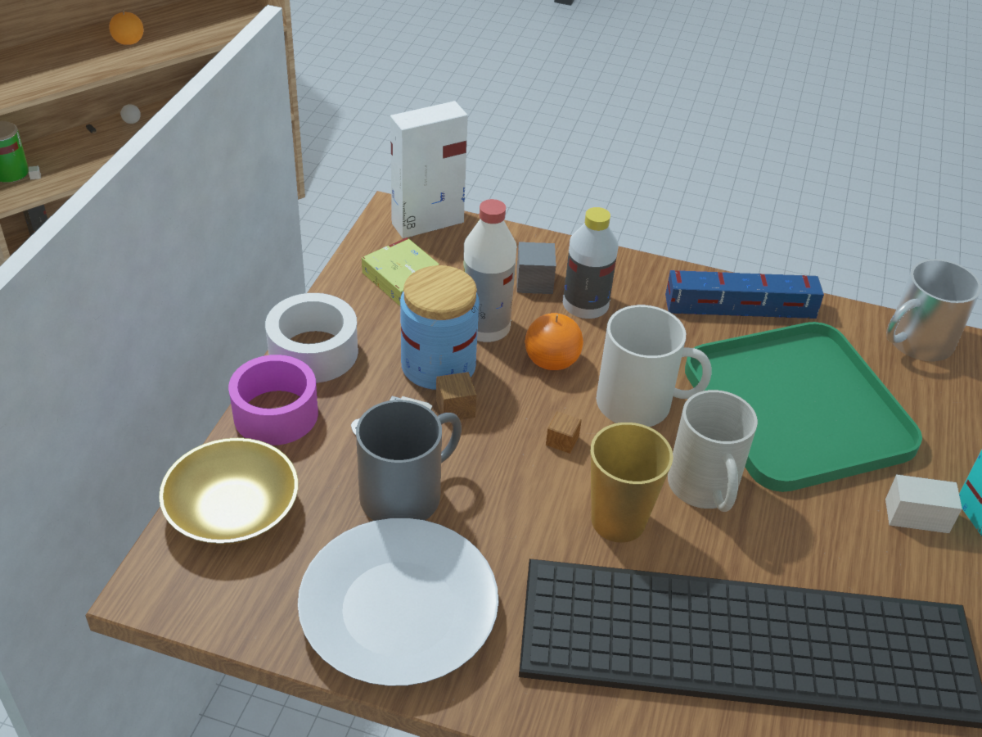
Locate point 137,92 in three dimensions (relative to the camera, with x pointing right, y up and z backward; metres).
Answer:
(-0.812, 0.633, -2.637)

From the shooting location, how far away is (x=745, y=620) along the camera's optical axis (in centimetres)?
111.0

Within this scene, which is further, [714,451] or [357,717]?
[357,717]

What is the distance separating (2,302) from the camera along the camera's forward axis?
107.3 centimetres

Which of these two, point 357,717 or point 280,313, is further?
point 357,717

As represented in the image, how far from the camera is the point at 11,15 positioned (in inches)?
92.69

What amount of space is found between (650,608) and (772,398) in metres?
0.354

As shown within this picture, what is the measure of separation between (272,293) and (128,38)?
1002 millimetres

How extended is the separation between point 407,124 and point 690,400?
1.704 ft

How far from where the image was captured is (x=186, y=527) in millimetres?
1161

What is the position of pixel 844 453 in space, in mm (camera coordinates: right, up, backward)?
(400, -96, -1295)

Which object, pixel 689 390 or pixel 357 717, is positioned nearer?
pixel 689 390

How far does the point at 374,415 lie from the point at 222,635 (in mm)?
262

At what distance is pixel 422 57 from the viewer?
11.029 feet

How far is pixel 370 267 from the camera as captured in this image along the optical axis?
146.4 cm

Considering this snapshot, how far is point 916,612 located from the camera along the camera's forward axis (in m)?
1.126

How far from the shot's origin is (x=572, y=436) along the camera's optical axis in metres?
1.259
